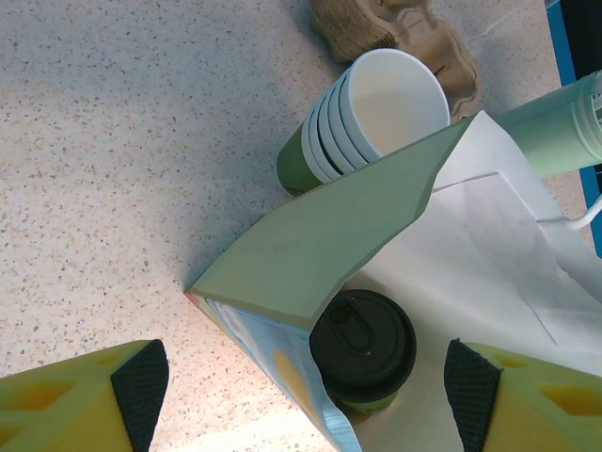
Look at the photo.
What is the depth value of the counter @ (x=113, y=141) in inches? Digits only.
13.0
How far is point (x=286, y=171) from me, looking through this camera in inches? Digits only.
14.0
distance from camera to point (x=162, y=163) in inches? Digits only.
13.6
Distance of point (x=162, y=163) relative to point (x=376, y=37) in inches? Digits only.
9.6
